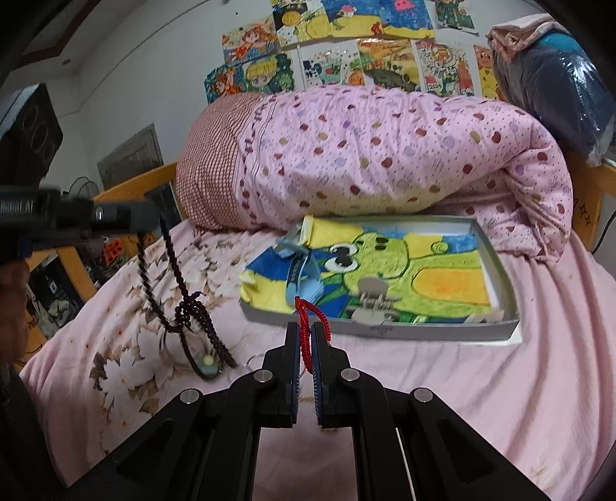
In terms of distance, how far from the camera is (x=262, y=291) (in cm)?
33.7

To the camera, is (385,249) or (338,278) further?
(385,249)

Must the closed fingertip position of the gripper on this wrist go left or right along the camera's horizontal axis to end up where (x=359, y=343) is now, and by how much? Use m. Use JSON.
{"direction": "right", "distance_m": 0.060}

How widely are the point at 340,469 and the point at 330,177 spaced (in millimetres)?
382

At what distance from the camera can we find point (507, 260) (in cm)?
28.5

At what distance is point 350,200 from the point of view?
0.388 m

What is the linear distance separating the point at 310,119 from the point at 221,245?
1.118 ft

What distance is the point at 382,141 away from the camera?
13.10 inches

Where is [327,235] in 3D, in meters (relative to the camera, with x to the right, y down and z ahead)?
(0.046, -0.063, 0.445)

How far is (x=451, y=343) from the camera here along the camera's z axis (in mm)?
213

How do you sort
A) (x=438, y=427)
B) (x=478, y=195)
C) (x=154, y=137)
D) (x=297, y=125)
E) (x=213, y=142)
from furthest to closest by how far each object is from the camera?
(x=154, y=137)
(x=213, y=142)
(x=297, y=125)
(x=478, y=195)
(x=438, y=427)

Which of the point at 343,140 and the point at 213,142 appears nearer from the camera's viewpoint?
the point at 343,140

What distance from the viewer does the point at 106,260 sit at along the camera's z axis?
1573mm

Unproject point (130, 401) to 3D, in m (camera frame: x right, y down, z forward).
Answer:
(-0.216, 0.165, 0.201)

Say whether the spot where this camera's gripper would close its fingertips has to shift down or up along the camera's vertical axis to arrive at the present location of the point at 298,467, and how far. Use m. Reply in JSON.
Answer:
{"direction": "down", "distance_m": 0.126}

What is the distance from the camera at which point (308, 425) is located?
0.584 ft

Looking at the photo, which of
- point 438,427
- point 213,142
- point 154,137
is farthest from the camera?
point 154,137

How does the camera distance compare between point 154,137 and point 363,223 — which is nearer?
point 363,223

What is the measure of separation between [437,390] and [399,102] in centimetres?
48.1

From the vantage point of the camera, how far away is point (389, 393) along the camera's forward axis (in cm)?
7.2

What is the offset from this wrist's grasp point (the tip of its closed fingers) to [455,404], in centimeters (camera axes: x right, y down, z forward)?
(13.6, 8.6, 2.6)

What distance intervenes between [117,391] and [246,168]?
0.443m

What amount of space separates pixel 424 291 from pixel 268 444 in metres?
0.257

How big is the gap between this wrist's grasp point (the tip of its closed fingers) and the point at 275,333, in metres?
0.166

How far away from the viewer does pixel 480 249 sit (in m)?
0.305

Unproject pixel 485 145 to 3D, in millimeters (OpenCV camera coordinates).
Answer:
(274, -186, 242)

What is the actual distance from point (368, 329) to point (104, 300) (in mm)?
493
